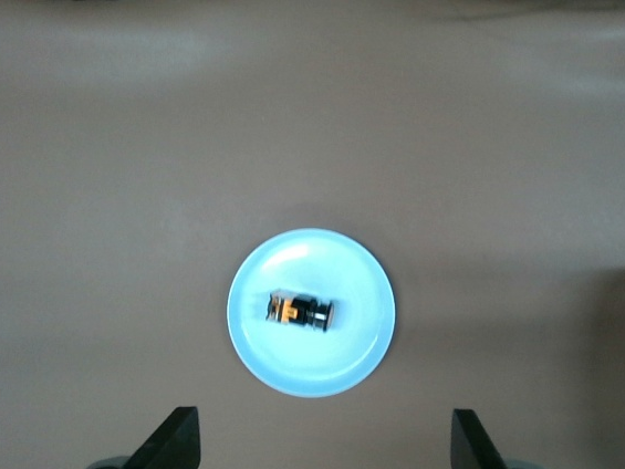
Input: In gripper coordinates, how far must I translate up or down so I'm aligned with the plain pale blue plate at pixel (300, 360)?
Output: 6.9cm down
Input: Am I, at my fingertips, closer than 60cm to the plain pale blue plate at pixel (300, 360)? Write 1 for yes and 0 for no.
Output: 1
